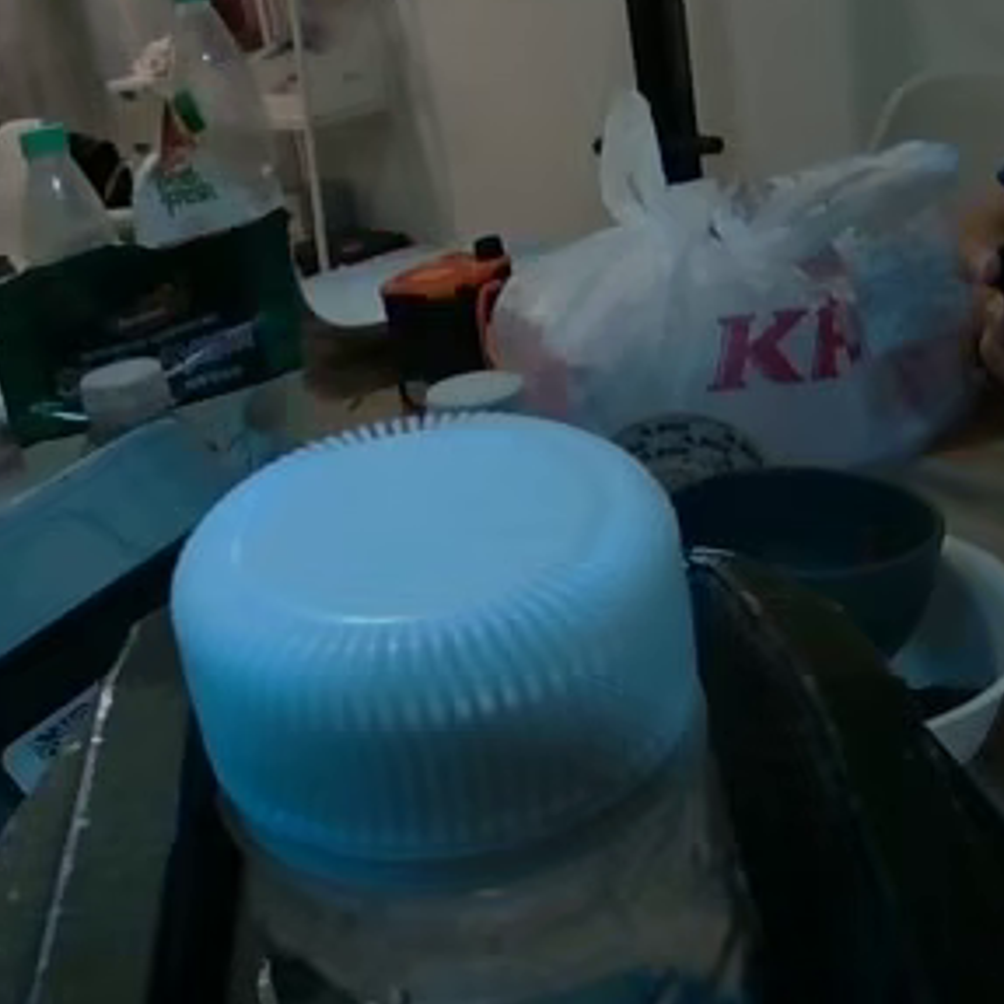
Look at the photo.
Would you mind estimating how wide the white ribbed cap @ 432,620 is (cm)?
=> 2.6
